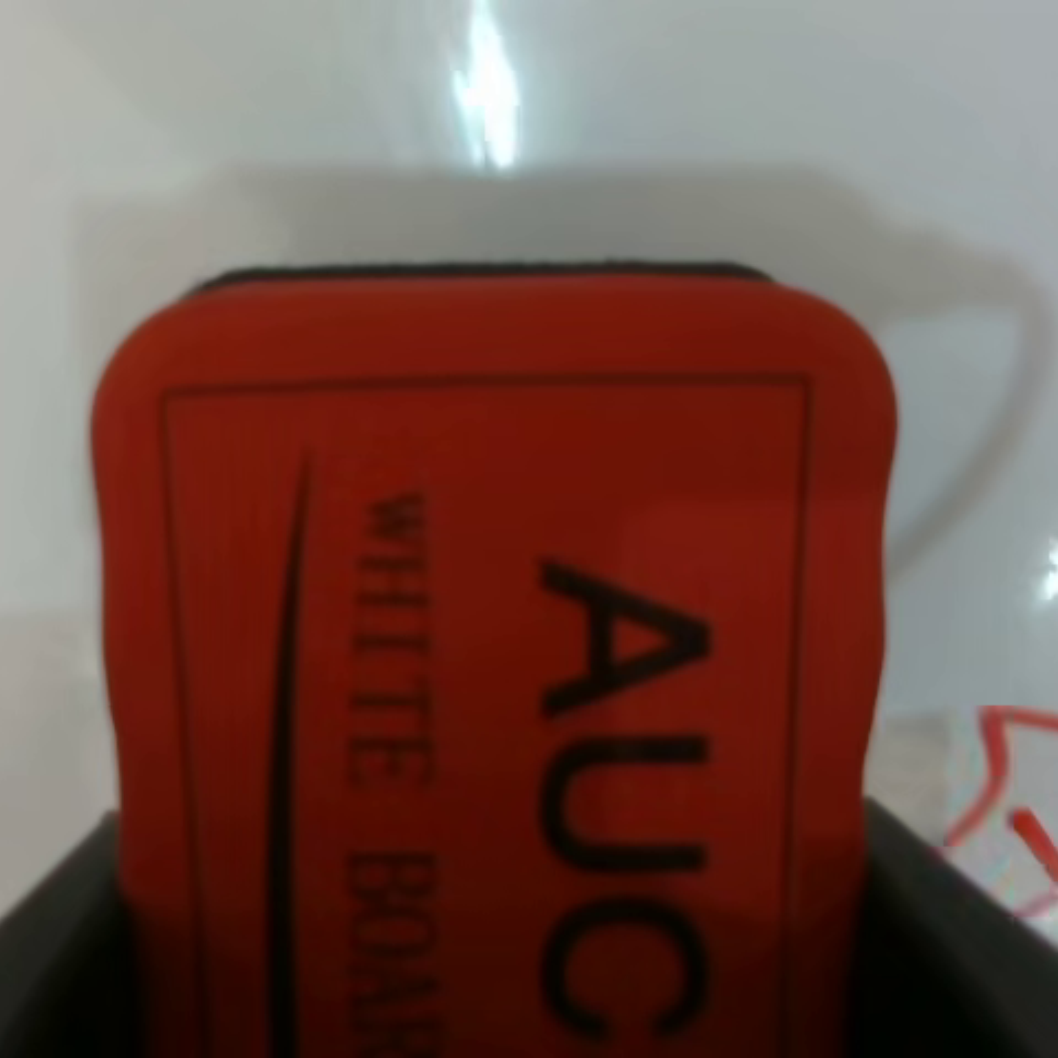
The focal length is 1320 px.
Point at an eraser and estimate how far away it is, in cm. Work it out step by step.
Pixel: (494, 664)
Edge pixels: (106, 661), (880, 661)
Apparent size = 880 − 106 = 774 px
Physical size ≈ 5.3 cm
Distance = focal length × physical size ÷ apparent size = 1320 × 5.3 ÷ 774 = 9.0 cm
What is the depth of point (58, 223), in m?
0.178
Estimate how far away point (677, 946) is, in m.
0.094
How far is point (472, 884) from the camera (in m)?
0.094
